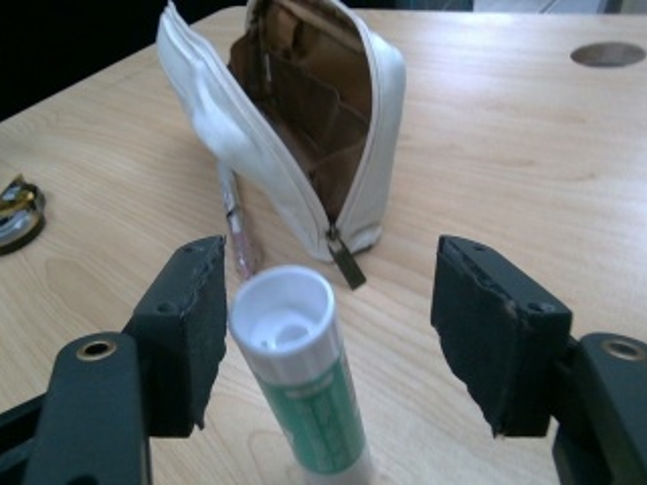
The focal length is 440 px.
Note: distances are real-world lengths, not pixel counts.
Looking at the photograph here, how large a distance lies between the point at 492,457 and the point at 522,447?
0.038 feet

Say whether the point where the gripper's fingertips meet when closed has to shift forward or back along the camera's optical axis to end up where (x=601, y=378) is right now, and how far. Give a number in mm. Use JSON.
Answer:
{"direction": "back", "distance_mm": 49}

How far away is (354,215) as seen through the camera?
22.1 cm

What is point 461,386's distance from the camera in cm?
18.2

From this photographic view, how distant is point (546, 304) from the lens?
0.074 m

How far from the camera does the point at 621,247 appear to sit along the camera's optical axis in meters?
0.220

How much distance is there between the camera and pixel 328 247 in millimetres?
229

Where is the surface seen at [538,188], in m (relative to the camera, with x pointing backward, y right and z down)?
(-0.260, 0.123, -0.031)

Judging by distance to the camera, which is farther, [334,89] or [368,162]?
[334,89]

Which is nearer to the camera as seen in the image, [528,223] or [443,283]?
[443,283]

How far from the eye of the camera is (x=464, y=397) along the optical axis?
17.8 centimetres

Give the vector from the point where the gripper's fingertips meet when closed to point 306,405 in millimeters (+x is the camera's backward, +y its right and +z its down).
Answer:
(-3, -6, 35)

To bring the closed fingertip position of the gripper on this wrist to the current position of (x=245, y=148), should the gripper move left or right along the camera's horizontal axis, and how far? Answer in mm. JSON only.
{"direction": "left", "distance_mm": 34}

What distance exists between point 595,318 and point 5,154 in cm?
52.2

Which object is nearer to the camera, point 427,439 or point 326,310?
point 326,310

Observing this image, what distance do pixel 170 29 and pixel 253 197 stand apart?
0.114 metres

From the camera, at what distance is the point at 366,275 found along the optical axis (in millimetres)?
233

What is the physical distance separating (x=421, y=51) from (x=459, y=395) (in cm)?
35.5

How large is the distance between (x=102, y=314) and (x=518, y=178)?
25.7 cm

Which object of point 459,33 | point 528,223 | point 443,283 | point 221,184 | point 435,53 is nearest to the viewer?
point 443,283

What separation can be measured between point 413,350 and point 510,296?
126mm

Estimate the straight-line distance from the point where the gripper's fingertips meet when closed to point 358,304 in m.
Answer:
0.111

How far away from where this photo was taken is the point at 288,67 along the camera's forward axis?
30.6 cm

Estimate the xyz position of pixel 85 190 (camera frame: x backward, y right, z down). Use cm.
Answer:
(-34.7, -19.5, -4.2)

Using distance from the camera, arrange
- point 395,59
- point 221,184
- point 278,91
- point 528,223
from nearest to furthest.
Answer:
1. point 395,59
2. point 528,223
3. point 221,184
4. point 278,91

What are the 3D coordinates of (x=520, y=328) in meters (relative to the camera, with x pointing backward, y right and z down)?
(-0.073, 0.032, 0.014)

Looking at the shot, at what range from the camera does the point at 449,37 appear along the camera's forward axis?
443mm
